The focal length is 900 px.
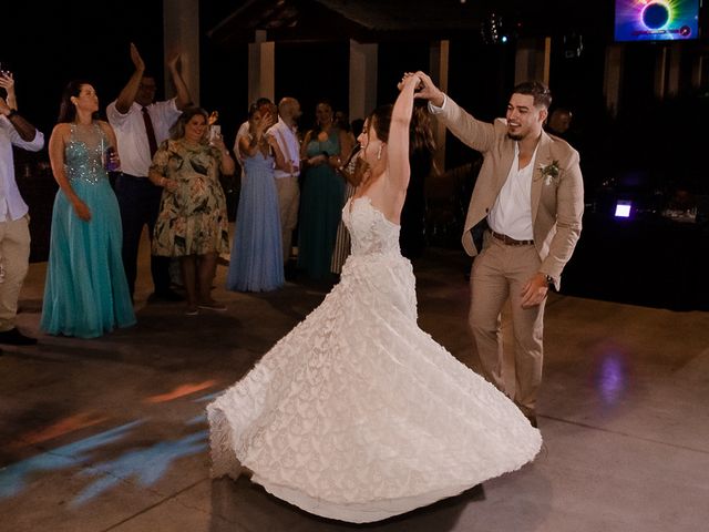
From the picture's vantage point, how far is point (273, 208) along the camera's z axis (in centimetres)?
771

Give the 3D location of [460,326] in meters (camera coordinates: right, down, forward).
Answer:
(0.78, 0.44, 6.59)

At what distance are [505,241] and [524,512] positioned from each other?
131cm

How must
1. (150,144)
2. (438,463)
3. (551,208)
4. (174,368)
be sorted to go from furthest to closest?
(150,144) > (174,368) > (551,208) > (438,463)

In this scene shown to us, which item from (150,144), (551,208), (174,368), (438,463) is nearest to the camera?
(438,463)

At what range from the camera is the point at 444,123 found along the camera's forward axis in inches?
167

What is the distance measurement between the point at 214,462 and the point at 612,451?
184 centimetres

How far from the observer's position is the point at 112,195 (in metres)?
6.14

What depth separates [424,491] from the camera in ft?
10.5

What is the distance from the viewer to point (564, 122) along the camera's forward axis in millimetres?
7621

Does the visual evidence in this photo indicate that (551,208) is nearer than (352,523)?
No

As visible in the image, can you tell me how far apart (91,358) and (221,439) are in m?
2.19

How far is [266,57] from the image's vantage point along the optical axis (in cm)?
1398

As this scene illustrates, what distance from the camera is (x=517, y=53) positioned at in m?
14.0

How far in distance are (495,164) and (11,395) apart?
2863 mm

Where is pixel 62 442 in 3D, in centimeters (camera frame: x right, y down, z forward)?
(-136, 82, 419)

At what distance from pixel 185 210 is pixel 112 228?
70cm

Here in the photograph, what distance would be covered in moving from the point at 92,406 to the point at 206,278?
2.34 metres

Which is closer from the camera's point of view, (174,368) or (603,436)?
(603,436)

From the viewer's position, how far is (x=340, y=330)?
3.56m

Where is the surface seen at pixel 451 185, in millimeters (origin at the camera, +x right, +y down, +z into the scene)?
(1118, -926, 10352)

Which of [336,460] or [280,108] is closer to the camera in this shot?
[336,460]

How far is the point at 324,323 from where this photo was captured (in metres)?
3.64
